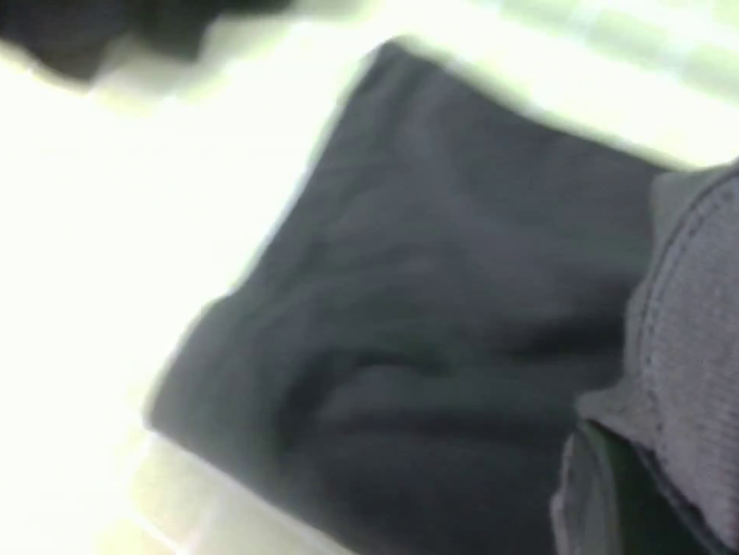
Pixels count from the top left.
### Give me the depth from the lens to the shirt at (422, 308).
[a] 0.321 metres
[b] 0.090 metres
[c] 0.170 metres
[a] 0.321 metres

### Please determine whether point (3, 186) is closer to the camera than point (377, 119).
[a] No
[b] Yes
[a] No

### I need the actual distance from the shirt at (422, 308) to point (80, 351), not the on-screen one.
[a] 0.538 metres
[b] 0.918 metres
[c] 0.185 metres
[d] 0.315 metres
[c] 0.185 metres

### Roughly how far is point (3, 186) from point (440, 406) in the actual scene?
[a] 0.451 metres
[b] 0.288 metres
[b] 0.288 metres

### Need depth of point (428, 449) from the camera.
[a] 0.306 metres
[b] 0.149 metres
[a] 0.306 metres

